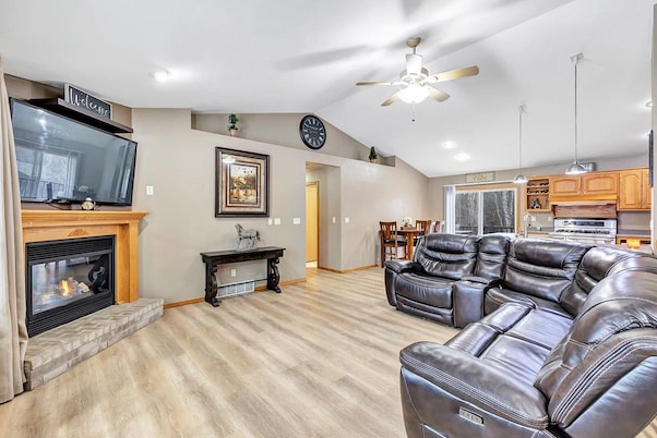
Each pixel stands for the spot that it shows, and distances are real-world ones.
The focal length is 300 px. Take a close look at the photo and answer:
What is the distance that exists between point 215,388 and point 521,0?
399 cm

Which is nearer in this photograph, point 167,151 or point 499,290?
point 499,290

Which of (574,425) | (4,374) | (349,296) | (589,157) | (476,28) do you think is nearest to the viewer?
(574,425)

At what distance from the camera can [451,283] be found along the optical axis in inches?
132

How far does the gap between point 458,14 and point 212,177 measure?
11.7 feet

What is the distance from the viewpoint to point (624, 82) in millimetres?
3752

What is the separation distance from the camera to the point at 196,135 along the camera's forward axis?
4282 millimetres

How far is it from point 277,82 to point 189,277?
9.37 ft

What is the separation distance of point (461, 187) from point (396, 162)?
6.78 ft

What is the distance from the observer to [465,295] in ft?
10.3

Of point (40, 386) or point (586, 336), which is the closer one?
point (586, 336)

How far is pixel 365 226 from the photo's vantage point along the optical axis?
671 cm

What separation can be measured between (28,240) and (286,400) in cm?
263

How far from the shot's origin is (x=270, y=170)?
507 cm

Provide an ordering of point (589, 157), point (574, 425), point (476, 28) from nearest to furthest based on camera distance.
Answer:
point (574, 425), point (476, 28), point (589, 157)

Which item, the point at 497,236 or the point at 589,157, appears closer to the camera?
the point at 497,236

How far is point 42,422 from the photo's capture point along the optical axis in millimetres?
1868

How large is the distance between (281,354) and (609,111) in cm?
559

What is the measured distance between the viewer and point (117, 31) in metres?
2.21

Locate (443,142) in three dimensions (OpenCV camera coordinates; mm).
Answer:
(2397, -1599, 6272)

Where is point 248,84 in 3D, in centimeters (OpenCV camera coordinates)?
(-94, -159, 356)

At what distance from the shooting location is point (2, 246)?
203cm

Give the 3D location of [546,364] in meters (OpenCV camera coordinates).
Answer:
(0.90, 0.60, 1.26)
